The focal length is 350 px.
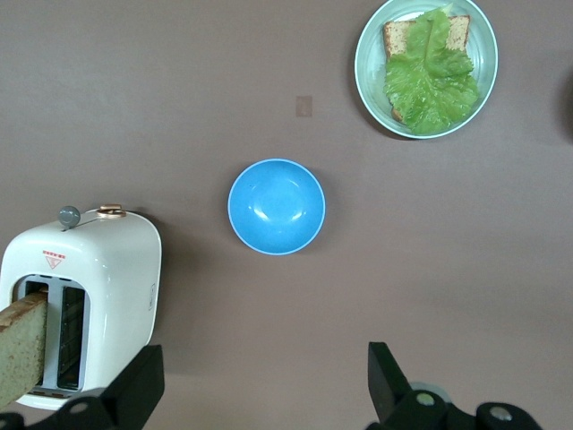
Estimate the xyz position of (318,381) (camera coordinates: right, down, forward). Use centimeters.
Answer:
(4.9, 27.4, 58.3)

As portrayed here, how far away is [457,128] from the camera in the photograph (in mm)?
485

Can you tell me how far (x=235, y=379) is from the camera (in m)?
0.58

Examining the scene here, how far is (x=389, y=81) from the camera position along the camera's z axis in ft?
1.54

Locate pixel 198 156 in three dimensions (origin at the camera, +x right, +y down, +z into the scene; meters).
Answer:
(-0.137, -0.094, 0.523)

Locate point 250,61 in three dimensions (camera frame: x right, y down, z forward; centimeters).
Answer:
(-5.7, -22.8, 49.9)

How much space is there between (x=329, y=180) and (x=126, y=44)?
1.167 ft

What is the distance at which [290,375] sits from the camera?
0.58m

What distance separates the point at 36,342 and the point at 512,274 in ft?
2.19

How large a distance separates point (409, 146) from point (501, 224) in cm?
19.1

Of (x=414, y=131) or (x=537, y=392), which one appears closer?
(x=414, y=131)

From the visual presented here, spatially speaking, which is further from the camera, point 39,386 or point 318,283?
point 318,283

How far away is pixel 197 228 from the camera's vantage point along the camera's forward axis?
54.2 cm

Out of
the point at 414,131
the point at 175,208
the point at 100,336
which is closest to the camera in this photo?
the point at 100,336

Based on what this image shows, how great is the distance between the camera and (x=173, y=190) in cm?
53.2

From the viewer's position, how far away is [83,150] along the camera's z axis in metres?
0.52

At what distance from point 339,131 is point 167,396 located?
1.720 feet

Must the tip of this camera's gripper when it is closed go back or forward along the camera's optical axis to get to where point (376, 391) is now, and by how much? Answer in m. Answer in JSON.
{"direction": "back", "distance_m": 0.031}

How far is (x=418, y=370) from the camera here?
0.58 metres

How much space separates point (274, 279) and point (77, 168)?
34.9 cm

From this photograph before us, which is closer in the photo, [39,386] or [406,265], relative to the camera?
[39,386]

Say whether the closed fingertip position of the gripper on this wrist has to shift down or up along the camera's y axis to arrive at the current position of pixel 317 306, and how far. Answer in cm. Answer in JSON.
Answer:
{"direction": "down", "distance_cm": 8.0}

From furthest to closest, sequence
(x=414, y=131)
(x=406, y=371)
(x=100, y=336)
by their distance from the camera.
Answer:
1. (x=406, y=371)
2. (x=414, y=131)
3. (x=100, y=336)

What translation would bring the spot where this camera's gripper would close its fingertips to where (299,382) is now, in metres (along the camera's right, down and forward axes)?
(0.027, 0.213, 0.420)

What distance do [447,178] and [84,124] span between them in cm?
55.3

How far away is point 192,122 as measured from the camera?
0.52 m

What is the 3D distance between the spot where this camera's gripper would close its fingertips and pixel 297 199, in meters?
0.36
